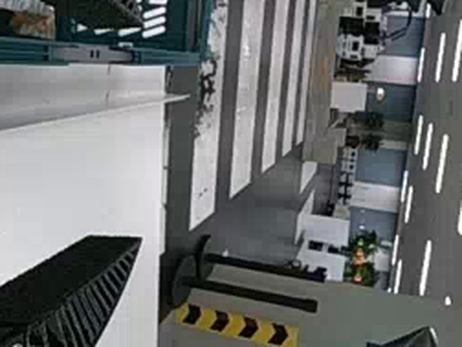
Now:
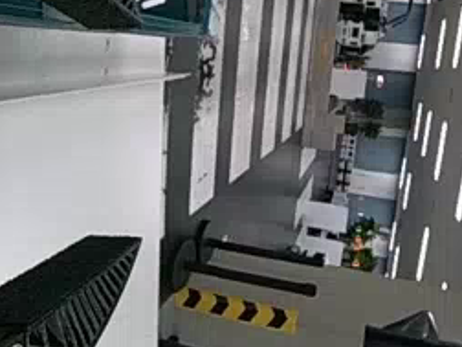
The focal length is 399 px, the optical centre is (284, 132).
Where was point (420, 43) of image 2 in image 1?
[420, 56]
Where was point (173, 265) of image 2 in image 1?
[172, 281]
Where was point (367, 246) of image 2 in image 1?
[369, 260]
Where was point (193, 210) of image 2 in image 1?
[193, 225]
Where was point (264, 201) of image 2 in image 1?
[265, 215]
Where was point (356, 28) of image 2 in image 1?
[356, 42]
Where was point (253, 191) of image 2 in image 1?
[254, 206]
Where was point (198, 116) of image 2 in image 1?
[199, 131]
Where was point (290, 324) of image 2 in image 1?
[291, 340]
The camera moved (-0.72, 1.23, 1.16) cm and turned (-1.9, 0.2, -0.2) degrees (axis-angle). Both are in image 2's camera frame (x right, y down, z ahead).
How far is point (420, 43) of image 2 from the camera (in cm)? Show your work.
Match in image 1: (420, 56)
Lens distortion: small
Corrected for the turn = (420, 56) rotated by (1.9, -0.2, 0.2) degrees = (420, 43)
Shift in x = 420 - 420 = 0 px, too small to triangulate
Depth ≈ 1420.9 cm
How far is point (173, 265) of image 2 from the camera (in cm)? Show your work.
Match in image 1: (172, 281)
Lens distortion: small
Corrected for the turn = (172, 281) rotated by (1.9, -0.2, 0.2) degrees = (171, 266)
Shift in x = 171 - 173 = -2 px, too small to triangulate
Depth ≈ 242.8 cm
